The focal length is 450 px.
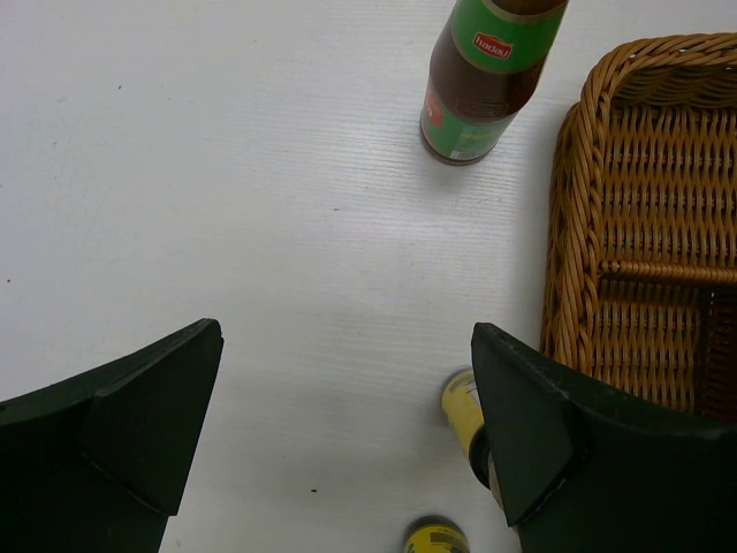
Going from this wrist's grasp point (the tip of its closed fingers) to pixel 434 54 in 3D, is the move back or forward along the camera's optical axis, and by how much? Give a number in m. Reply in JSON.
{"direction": "forward", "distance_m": 0.061}

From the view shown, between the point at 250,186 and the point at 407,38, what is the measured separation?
5.81 inches

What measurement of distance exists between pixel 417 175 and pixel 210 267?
158 mm

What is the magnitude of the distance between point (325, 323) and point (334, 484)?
0.112 metres

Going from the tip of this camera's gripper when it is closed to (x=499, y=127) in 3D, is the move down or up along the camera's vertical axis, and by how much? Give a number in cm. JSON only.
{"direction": "up", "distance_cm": 9.6}

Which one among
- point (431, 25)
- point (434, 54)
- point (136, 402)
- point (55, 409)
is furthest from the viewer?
point (431, 25)

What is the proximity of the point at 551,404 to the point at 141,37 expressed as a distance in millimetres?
364

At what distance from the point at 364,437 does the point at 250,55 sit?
0.277 meters

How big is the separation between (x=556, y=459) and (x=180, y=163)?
1.018 ft

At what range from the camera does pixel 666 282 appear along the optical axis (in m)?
0.252

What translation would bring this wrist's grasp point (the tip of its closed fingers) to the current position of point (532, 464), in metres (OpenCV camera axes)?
(0.042, 0.023, -0.053)

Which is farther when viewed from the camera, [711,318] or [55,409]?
[711,318]

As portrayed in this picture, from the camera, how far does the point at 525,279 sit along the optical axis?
0.302 m

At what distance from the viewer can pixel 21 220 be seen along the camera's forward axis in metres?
0.330

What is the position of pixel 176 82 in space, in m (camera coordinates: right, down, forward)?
(-0.130, -0.141, 0.319)

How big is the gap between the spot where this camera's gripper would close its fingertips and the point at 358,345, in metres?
0.164

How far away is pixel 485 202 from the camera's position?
0.997ft

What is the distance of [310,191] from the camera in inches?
12.30

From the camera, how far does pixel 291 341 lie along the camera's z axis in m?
0.314

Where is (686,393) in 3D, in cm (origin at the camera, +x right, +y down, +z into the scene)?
(21.2, 7.3, 29.0)

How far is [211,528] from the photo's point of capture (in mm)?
320

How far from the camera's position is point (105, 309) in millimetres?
325

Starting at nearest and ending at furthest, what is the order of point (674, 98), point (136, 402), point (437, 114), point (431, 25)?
point (136, 402)
point (437, 114)
point (674, 98)
point (431, 25)

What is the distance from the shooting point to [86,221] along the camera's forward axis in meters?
0.325

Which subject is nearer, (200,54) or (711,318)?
(711,318)

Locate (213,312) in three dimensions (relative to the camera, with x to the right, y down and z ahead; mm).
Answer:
(-103, 22, 318)

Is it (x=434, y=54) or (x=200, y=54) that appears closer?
(x=434, y=54)
